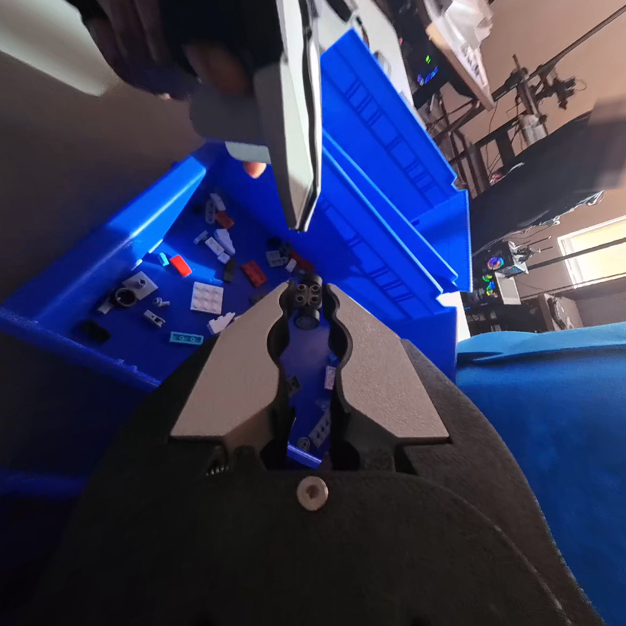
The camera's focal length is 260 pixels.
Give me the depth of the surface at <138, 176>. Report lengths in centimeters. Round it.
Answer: 22 centimetres
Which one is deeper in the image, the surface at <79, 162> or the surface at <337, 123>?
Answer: The surface at <337, 123>
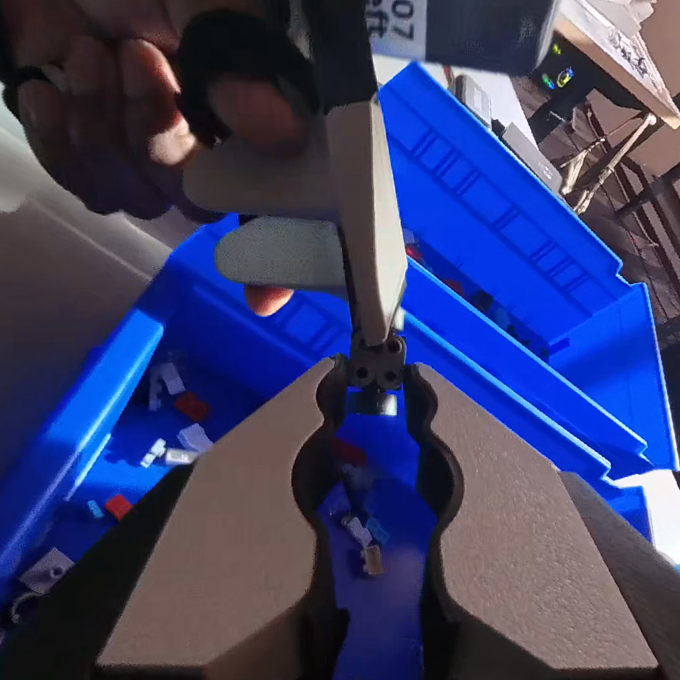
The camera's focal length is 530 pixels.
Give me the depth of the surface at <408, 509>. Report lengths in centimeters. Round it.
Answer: 32 centimetres
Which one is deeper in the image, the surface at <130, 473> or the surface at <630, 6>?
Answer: The surface at <630, 6>
